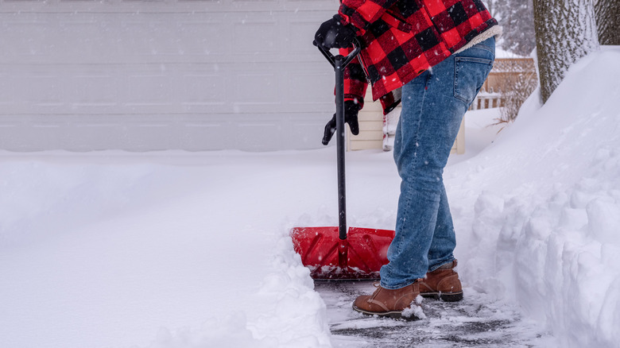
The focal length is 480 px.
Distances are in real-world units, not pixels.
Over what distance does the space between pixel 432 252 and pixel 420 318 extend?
1.10 ft

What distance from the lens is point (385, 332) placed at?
6.12ft

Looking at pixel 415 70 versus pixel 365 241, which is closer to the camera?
pixel 415 70

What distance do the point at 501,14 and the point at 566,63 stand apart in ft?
86.1

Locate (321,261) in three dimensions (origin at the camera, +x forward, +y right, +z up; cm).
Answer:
(240, 6, -44)

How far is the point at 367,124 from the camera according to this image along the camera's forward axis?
6.29 m

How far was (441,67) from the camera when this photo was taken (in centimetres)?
183

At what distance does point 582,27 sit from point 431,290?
3013 mm

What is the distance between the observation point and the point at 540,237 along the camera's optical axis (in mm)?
2018

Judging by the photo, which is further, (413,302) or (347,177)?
(347,177)

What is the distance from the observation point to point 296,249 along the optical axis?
2.43 m

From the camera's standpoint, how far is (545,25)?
4105 mm

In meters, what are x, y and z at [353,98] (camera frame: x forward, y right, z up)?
(2.28, 0.20, 0.36)

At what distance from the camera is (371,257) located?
94.2 inches

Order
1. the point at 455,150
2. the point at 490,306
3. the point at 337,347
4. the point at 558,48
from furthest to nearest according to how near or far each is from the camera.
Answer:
1. the point at 455,150
2. the point at 558,48
3. the point at 490,306
4. the point at 337,347

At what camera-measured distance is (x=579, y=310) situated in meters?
1.53

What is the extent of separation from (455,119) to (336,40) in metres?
0.55

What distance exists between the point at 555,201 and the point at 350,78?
1077 mm

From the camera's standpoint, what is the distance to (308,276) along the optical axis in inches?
85.1

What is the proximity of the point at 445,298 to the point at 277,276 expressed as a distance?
79 centimetres

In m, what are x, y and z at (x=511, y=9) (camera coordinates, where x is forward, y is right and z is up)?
(26.28, 10.99, 8.99)

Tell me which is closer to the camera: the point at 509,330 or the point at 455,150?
the point at 509,330

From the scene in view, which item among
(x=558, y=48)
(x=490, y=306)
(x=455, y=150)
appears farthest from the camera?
(x=455, y=150)
